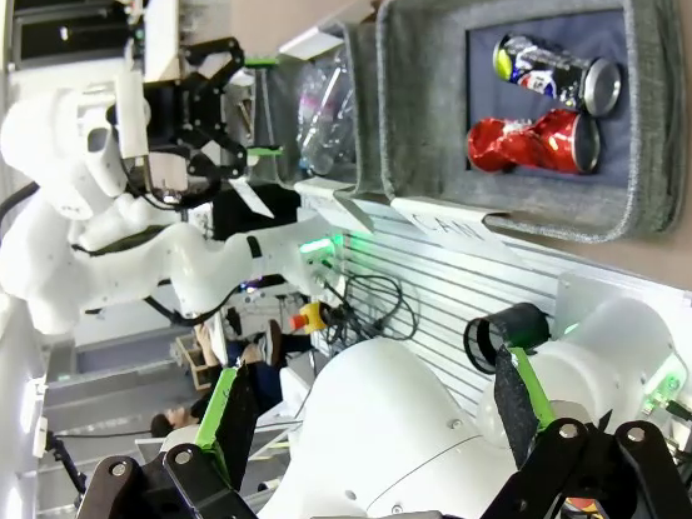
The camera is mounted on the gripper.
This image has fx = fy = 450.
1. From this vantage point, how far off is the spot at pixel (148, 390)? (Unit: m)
4.125
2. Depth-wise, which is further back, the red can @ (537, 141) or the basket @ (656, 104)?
red can
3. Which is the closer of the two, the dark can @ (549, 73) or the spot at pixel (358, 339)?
dark can @ (549, 73)
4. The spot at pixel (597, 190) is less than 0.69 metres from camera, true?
Yes
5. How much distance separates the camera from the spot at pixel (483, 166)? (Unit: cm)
45.1
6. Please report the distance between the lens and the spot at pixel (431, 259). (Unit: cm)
79.2
